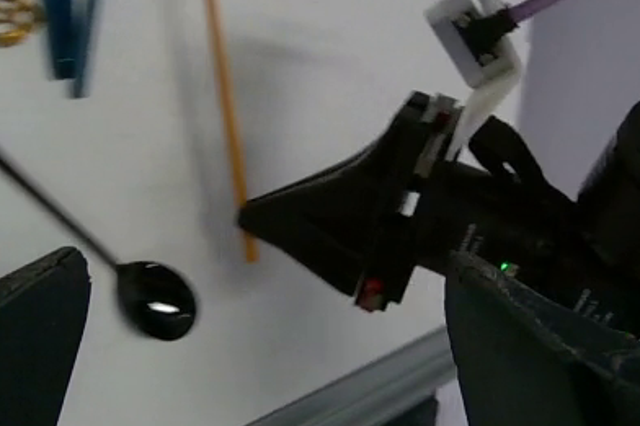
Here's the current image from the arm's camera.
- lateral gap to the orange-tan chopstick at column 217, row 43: 1.4 inches left
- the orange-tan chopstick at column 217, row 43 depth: 14.8 inches
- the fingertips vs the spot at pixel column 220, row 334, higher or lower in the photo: higher
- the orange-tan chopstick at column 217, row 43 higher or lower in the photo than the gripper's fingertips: higher
